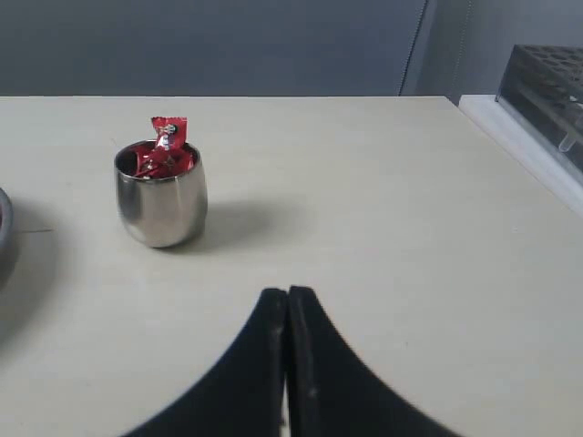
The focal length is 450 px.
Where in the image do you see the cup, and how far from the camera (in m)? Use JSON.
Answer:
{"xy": [162, 205], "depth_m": 0.350}

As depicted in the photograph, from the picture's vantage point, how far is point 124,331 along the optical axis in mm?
319

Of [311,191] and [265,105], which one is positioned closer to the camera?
[311,191]

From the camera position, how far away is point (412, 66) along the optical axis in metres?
1.070

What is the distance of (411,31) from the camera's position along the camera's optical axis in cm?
101.7

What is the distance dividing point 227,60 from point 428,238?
0.679 meters

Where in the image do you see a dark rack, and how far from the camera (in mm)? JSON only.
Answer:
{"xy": [547, 86], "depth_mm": 561}

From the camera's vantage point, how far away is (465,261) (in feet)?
1.311

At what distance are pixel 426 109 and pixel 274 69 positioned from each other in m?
0.430

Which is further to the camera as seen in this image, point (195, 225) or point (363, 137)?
point (363, 137)

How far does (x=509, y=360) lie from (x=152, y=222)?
0.284m

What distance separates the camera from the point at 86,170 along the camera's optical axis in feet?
1.573

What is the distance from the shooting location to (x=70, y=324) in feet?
1.052

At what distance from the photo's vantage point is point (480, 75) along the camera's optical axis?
3.062ft

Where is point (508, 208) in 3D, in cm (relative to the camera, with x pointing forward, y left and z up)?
(47.0, -22.8, -0.9)

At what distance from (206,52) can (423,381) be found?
80.6 centimetres

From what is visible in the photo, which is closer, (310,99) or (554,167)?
(554,167)

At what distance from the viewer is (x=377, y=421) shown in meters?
0.062

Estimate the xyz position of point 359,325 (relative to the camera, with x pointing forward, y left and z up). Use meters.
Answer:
(0.335, -0.052, -0.094)
